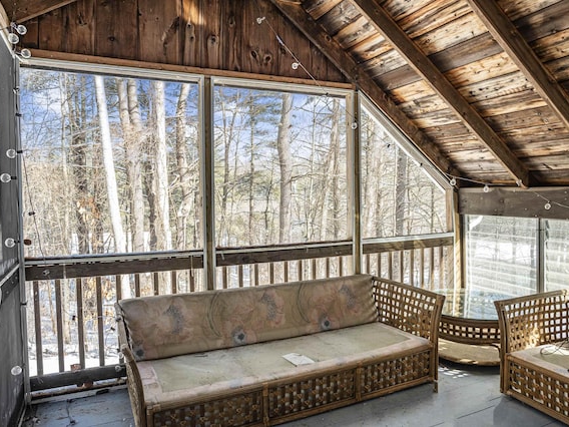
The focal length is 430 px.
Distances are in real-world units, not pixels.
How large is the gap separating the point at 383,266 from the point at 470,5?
2.72m

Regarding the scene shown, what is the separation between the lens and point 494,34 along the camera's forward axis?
272 centimetres

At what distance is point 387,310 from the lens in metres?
3.63

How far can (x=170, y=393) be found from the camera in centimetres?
239

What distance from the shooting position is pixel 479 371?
347cm

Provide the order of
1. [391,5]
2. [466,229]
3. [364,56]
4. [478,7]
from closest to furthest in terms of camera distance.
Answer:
[478,7] → [391,5] → [364,56] → [466,229]

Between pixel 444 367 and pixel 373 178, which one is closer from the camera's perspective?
pixel 444 367

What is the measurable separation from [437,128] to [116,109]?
2.94m

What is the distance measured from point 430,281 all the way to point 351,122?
1.97 meters

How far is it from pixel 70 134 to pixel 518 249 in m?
4.20

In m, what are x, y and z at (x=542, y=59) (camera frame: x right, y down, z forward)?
(1.75, -1.04, 2.90)

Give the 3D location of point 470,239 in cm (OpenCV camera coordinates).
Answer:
(208, 29, 480)

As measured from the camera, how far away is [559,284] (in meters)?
3.92

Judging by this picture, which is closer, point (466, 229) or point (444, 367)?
point (444, 367)

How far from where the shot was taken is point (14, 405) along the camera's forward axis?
8.66 ft

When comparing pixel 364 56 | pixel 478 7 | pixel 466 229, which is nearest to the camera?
pixel 478 7

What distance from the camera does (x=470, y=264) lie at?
4.82 metres

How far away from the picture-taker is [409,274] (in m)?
4.69

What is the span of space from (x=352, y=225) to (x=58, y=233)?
253cm

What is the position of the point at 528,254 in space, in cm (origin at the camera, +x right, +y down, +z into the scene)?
(239, 40, 419)

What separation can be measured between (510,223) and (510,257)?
35 centimetres

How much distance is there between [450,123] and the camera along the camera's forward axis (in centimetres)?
403

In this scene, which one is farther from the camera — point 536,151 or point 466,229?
point 466,229
